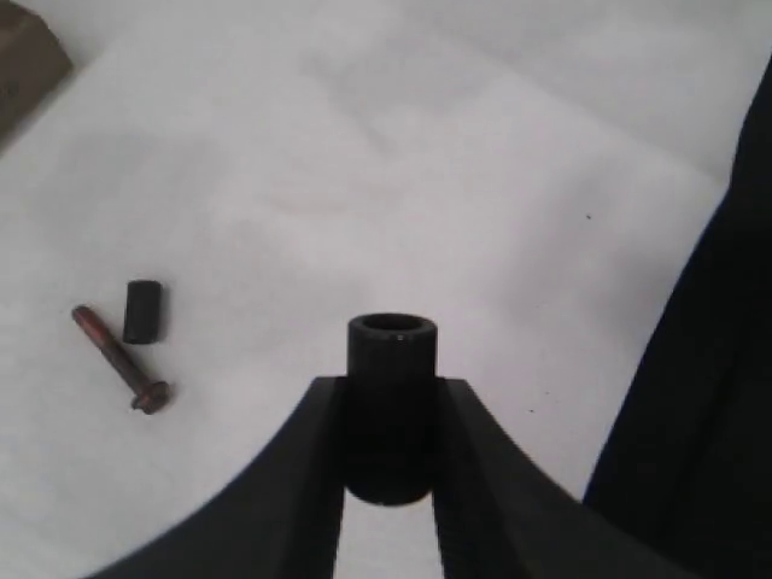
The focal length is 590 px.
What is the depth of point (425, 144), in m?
0.380
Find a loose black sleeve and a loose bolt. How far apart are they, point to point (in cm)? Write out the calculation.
Loose black sleeve: pixel (142, 313), depth: about 32.1 cm
Loose bolt: pixel (117, 358), depth: about 31.6 cm
Offset in the image plane: about 2.6 cm
Depth offset = 32.1 - 31.6 = 0.5 cm
Straight-line distance = sqrt(offset in the image plane^2 + depth offset^2) = sqrt(2.6^2 + 0.5^2) = 2.6 cm
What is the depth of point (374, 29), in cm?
39.9
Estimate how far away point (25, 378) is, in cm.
31.7
